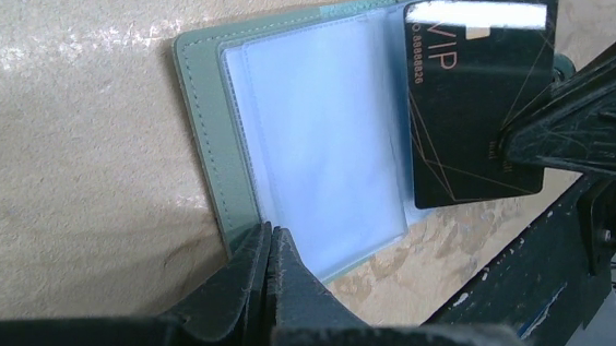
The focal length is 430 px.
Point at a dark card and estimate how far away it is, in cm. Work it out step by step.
Location: (480, 47)
Opposite edges: (408, 98), (547, 90)
Apparent size = sqrt((547 - 408)^2 + (98 - 90)^2) = 139 px
True size ≈ 5.2 cm
Depth = focal length * true size / apparent size = 430 * 5.2 / 139 = 16.1 cm
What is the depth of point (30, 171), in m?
0.11
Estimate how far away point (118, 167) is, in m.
0.12
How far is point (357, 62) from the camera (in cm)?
16.9
